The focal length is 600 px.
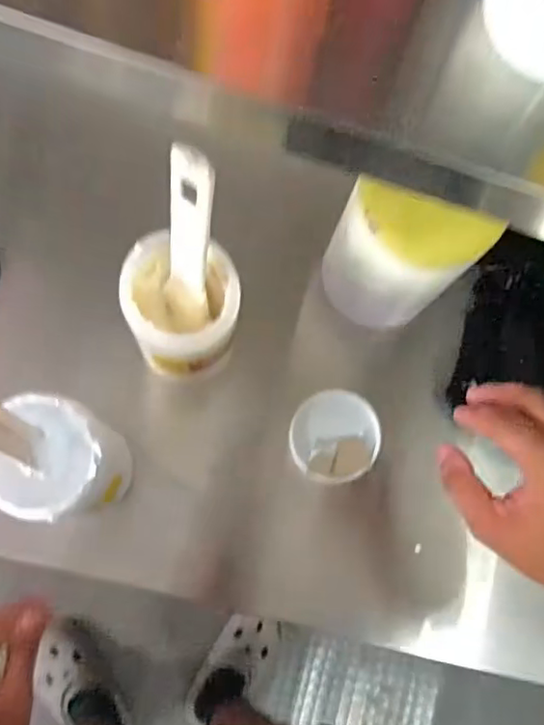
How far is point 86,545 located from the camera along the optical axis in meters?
1.23

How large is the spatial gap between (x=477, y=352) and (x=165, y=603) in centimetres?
91.5

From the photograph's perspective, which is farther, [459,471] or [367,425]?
[367,425]

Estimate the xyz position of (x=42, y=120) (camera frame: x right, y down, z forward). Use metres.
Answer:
(-0.315, -0.326, 0.889)

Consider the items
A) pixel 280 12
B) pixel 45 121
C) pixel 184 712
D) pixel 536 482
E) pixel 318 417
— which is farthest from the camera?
pixel 184 712

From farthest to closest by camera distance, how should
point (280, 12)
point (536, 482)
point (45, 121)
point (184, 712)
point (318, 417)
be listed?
point (184, 712), point (45, 121), point (318, 417), point (280, 12), point (536, 482)

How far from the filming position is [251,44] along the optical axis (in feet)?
1.55

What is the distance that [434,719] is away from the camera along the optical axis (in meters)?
1.28

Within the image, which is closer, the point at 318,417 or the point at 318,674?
the point at 318,417

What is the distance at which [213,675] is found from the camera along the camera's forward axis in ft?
4.02

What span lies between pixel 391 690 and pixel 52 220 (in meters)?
1.19

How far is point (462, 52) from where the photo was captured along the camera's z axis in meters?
0.42

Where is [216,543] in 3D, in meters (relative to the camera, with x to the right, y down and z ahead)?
(-0.121, 0.398, 1.268)

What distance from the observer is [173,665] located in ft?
4.06

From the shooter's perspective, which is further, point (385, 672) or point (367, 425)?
point (385, 672)

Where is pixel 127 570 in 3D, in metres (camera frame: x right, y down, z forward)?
(-0.310, 0.453, 1.256)

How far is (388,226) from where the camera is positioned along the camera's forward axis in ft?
1.62

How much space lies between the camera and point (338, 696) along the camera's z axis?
127.2 cm

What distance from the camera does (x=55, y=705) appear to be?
3.746 feet

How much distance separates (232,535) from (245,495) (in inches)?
3.79

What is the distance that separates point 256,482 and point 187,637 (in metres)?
0.38

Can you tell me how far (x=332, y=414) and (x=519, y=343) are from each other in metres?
0.23

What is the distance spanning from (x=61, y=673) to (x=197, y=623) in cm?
28.9
